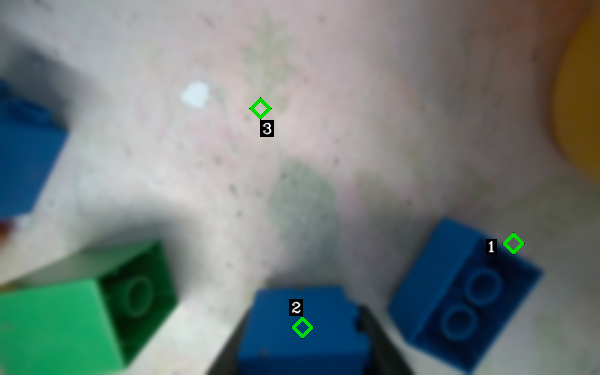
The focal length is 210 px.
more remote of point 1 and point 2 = point 1
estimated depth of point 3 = 8.7 cm
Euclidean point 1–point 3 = 13.1 cm
